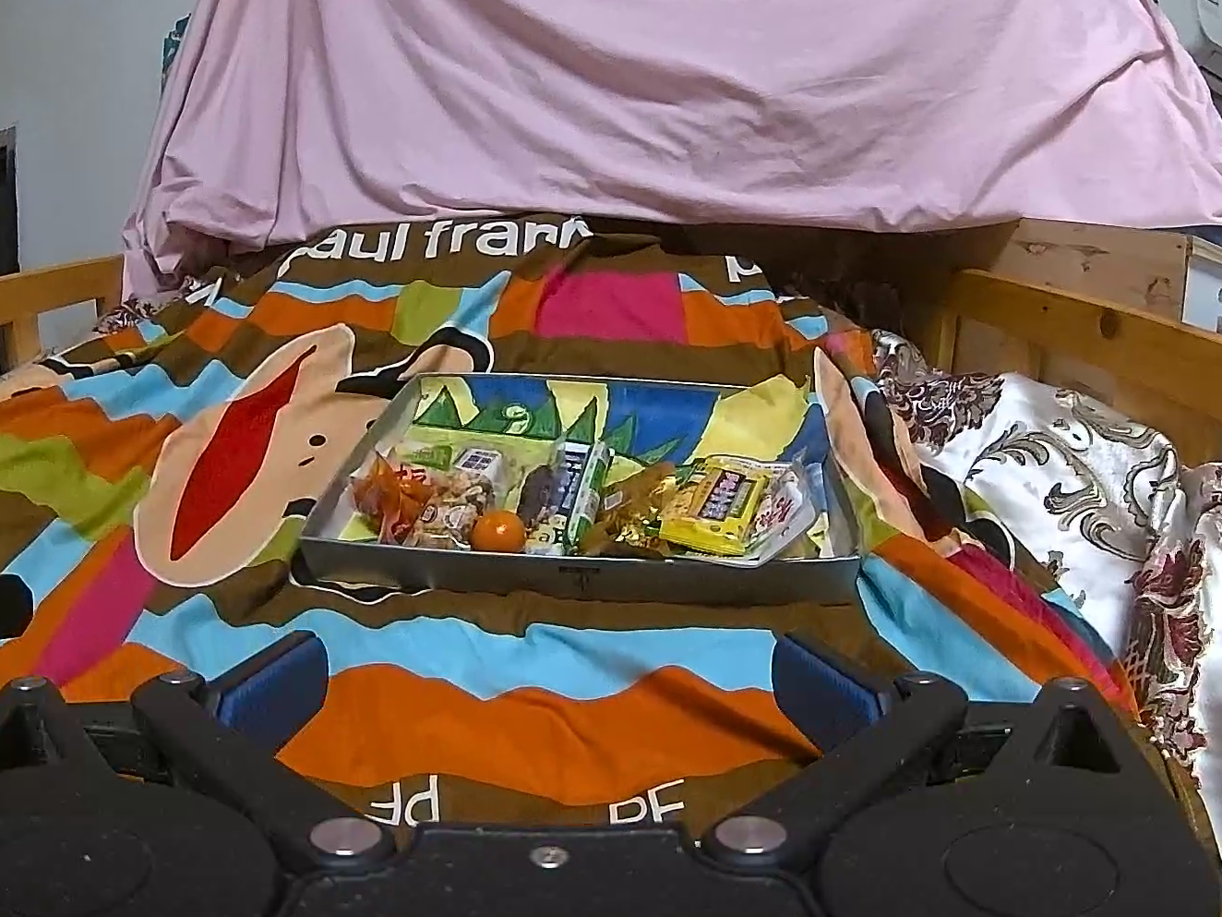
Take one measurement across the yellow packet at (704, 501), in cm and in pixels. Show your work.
Real size: about 5.0 cm
Edges: (676, 493), (754, 518)
Apparent size = sqrt((754 - 676)^2 + (518 - 493)^2) = 82 px
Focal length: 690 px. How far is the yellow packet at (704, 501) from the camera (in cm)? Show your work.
Depth = focal length * real size / apparent size = 690 * 5.0 / 82 = 42.1 cm
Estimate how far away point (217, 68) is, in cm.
83.2
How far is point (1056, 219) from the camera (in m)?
0.534
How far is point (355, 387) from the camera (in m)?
0.582
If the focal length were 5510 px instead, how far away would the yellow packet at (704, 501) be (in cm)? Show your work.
Depth = focal length * real size / apparent size = 5510 * 5.0 / 82 = 336.0 cm
